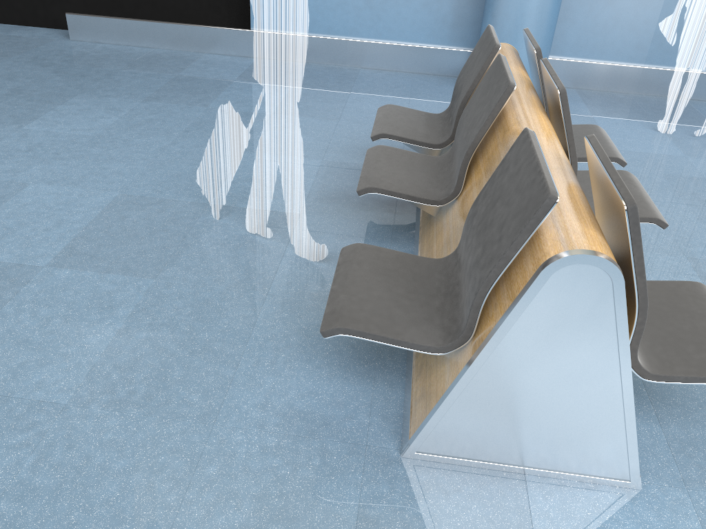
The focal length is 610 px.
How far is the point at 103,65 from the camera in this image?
17.3 ft

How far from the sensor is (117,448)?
186 centimetres

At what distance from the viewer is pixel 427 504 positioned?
1.76m

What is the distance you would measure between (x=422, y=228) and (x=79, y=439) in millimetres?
1774

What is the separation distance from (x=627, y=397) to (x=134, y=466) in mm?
1420

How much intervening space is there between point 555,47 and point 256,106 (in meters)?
3.81

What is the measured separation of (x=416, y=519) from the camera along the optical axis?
1.72 metres

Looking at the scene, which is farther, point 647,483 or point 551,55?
point 551,55

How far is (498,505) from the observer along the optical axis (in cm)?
177

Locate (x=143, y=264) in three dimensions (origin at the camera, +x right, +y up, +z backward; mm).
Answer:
(-931, 2, -2712)

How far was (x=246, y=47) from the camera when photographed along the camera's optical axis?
5.74m

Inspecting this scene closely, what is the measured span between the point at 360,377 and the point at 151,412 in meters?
0.71

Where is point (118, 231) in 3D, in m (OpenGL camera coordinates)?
(-1.12, 0.16, -2.93)

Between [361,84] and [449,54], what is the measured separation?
929 millimetres

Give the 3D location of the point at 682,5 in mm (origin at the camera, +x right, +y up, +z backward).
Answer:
(2279, 1797, -4233)

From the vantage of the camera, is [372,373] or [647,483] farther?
[372,373]

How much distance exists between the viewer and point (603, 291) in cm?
150

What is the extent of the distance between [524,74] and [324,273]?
1.32m

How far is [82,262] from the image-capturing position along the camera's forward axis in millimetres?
2691

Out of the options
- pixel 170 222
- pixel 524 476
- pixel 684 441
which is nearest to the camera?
pixel 524 476

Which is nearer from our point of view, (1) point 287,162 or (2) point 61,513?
(2) point 61,513

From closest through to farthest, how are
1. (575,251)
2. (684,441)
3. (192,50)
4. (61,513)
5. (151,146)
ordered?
1. (575,251)
2. (61,513)
3. (684,441)
4. (151,146)
5. (192,50)

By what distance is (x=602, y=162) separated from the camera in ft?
5.55
